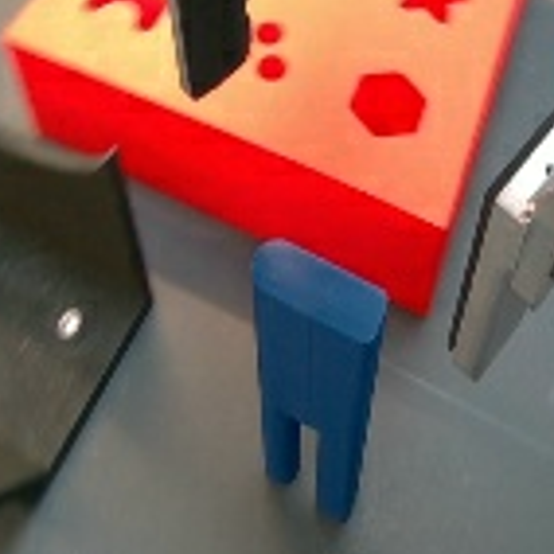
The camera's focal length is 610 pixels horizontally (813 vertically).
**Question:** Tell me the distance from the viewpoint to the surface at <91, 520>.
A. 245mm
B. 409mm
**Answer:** A

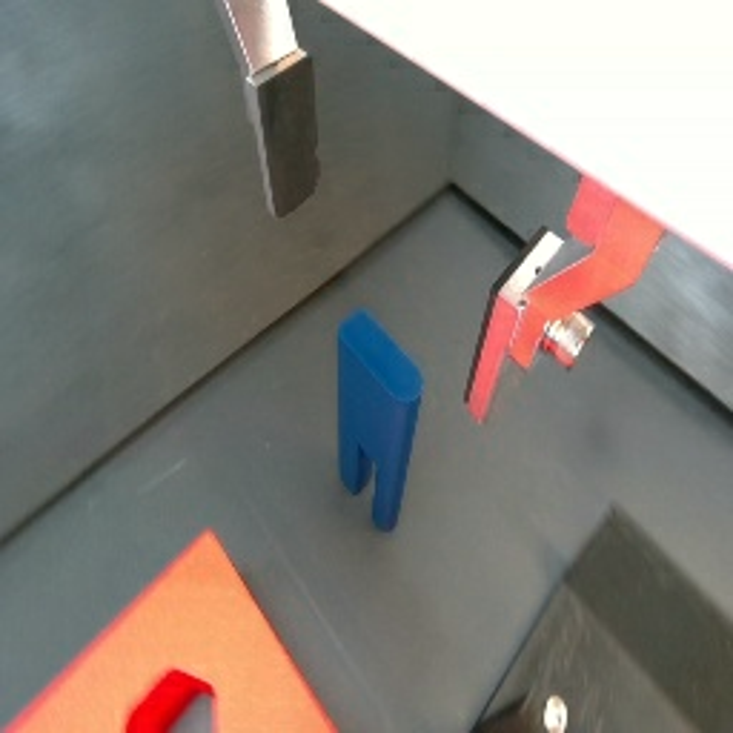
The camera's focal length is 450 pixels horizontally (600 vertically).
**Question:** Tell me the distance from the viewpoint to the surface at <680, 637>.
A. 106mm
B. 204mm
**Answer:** B

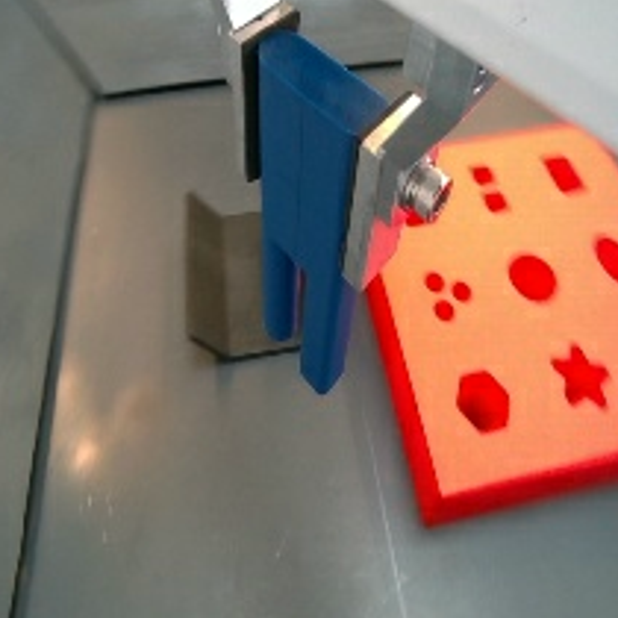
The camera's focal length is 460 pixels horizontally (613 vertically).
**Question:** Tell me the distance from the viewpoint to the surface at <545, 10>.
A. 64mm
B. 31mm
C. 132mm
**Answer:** A

